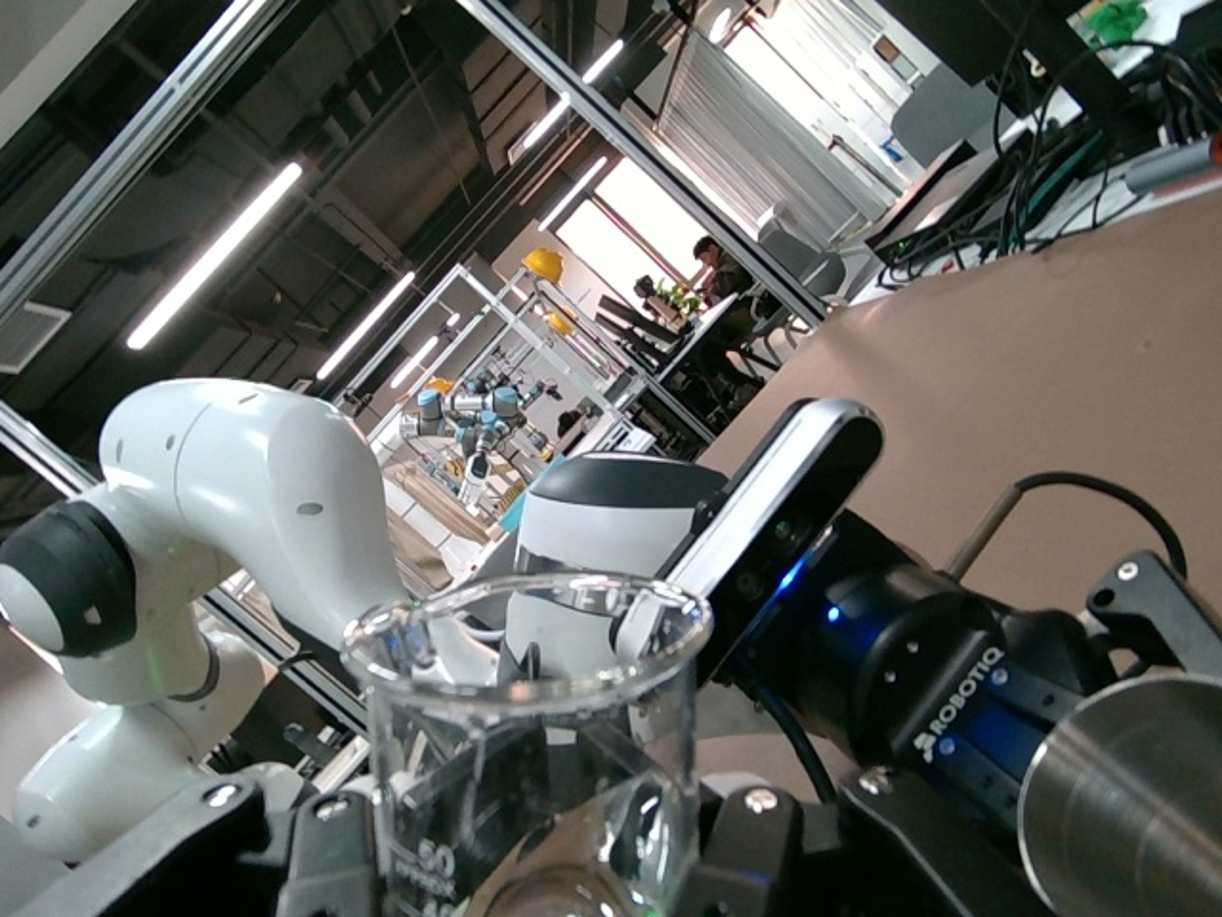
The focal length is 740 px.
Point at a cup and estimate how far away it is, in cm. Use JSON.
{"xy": [531, 698], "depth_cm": 9.1}
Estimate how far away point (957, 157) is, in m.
1.29
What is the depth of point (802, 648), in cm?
22.9
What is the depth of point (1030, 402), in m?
0.57
